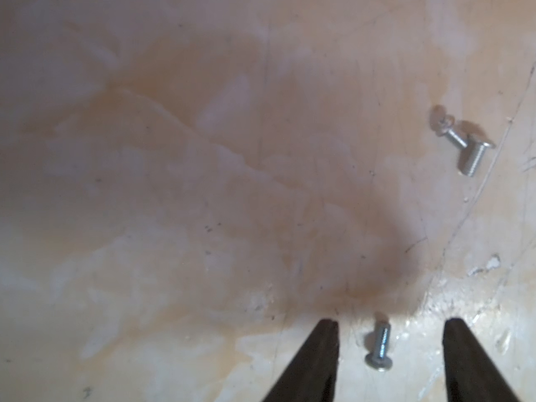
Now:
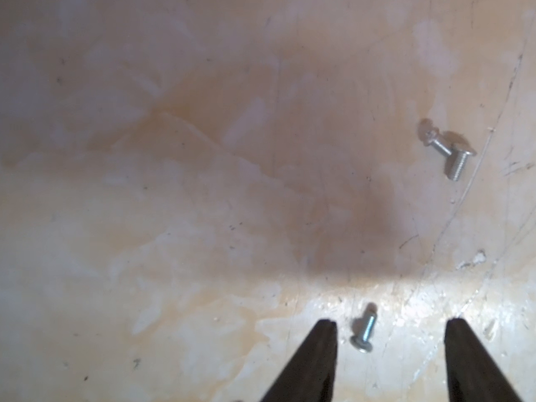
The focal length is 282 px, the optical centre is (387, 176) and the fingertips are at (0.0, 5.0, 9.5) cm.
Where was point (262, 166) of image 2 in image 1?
[245, 157]
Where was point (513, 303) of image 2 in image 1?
[528, 312]
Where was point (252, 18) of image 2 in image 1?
out of view
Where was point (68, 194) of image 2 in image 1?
out of view
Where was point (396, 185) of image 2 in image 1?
[403, 181]
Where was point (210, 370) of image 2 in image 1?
[180, 397]
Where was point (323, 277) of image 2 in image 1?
[317, 287]
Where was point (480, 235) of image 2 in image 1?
[495, 238]
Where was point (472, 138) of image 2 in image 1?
[489, 128]
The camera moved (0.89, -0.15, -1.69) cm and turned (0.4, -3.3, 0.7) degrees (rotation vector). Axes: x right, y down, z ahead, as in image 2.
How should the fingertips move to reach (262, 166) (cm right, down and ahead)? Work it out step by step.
Same point in image 1: (245, 157)
Lens distortion: small
With the camera's turn undone = (245, 157) rotated by (-0.4, 3.3, -0.7) degrees = (265, 161)
Parallax in y = 161 − 166 = -5 px, too small to triangulate
Estimated depth ≈ 12.7 cm
Right of the camera = (x − centre x) × depth / focal length = (262 − 387) × 12.7 / 282 = -5.6 cm
Down from the camera = (y − centre y) × depth / focal length = (166 − 176) × 12.7 / 282 = -0.5 cm
Offset = (right, down, depth) − fingertips = (-5.6, -0.5, 12.7) − (0.0, 5.0, 9.5) = (-5.6, -5.5, 3.2) cm
Between the fingers? no
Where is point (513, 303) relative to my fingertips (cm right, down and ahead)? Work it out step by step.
Same point in image 1: (528, 312)
Lens distortion: small
With the camera's turn undone = (528, 312) rotated by (-0.4, 3.3, -0.7) degrees = (551, 317)
Parallax in x = 551 − 513 = 38 px
Pixels from centre = 551 − 387 = 164 px
Depth = (focal length × move right − pixels from centre × move ahead) / parallax = (282 × 0.89 − 164 × (-1.69)) / 38 = (250.98 − (-277.16)) / 38 = 528.14 / 38 = 13.9 cm
Right of the camera ≈ 6.2 cm
Down from the camera ≈ 5.8 cm
Offset = (right, down, depth) − fingertips = (6.2, 5.8, 13.9) − (0.0, 5.0, 9.5) = (6.2, 0.8, 4.4) cm
Between the fingers? no
